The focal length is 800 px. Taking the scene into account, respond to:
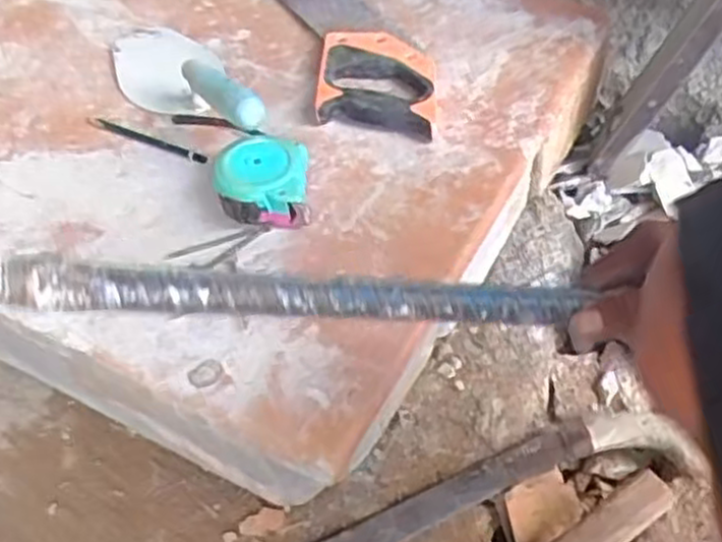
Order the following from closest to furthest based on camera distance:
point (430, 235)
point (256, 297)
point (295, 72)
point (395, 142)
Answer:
point (256, 297) < point (430, 235) < point (395, 142) < point (295, 72)

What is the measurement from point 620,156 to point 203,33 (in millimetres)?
469

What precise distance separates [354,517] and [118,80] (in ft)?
1.504

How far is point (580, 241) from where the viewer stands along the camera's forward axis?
84.0 centimetres

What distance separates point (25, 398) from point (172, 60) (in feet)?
1.099

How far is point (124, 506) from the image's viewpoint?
668 millimetres

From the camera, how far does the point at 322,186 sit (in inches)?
27.08

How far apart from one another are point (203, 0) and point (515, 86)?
1.150 ft

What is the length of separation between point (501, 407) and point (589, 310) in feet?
0.958

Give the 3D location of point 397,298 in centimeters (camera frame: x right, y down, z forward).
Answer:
(1.9, 1.4, 40.4)

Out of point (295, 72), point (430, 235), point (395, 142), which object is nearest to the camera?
point (430, 235)

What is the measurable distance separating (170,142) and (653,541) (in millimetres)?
538

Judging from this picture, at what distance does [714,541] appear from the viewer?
2.036 feet

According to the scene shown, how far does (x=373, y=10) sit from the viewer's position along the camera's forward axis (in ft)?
2.775

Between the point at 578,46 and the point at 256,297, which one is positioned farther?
the point at 578,46

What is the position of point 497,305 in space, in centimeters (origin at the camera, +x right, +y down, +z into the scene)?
(7.3, 1.8, 41.9)

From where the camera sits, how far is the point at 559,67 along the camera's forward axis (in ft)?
2.561

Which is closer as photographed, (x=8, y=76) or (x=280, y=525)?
(x=280, y=525)

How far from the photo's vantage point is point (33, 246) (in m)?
0.662

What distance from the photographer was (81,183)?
2.322 ft

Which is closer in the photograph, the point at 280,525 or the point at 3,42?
the point at 280,525

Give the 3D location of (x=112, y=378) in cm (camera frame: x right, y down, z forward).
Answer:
(-18.0, 7.9, 60.1)

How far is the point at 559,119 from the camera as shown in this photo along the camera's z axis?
0.776 m
